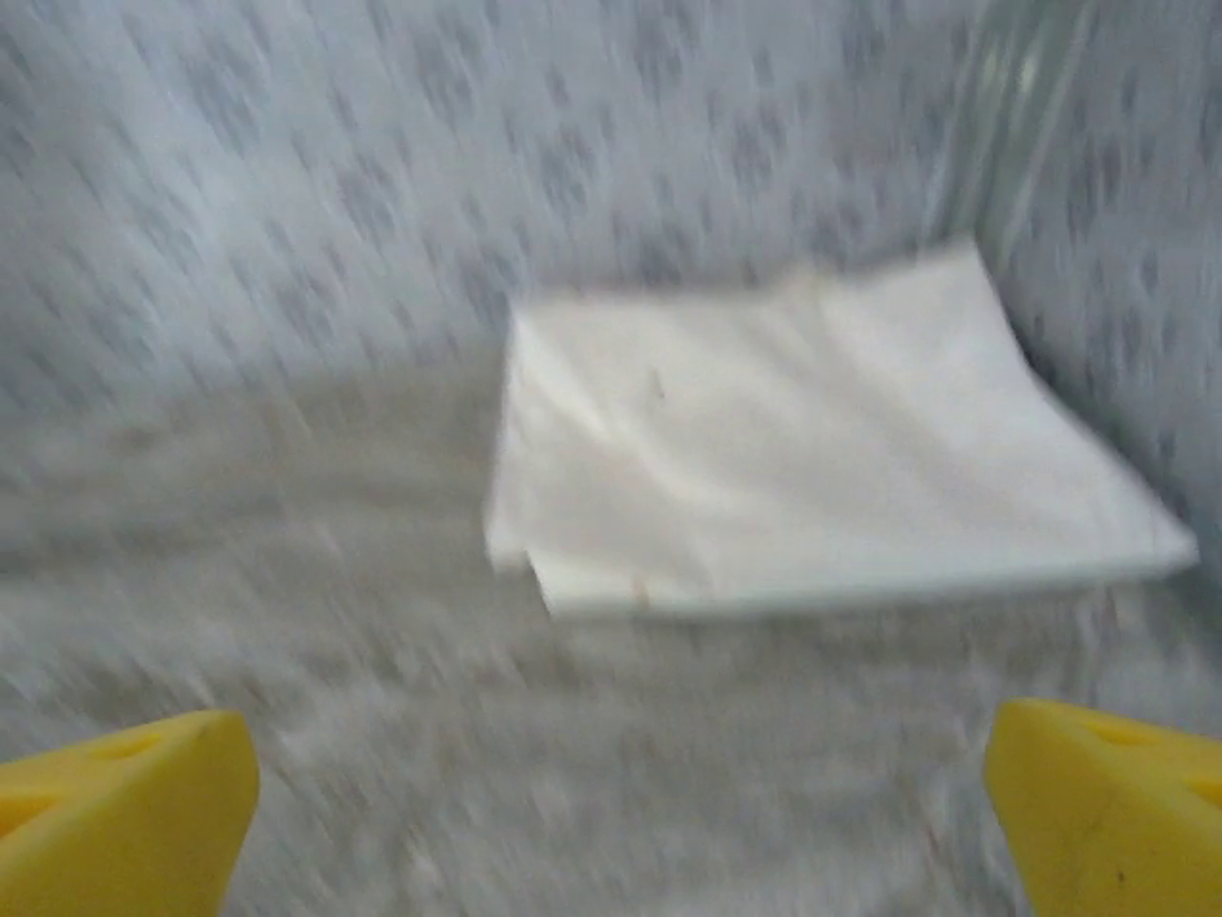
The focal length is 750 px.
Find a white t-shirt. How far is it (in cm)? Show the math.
Pixel: (802, 459)
Edges: (492, 465), (1064, 408)
Size in the image = √((1064 − 492)² + (465 − 408)²) = 575 px
Real size ≈ 28.5 cm
Depth = focal length × real size / size in the image = 750 × 28.5 / 575 = 37.2 cm
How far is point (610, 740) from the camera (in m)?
0.290
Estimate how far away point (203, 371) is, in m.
0.494
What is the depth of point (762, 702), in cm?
29.8
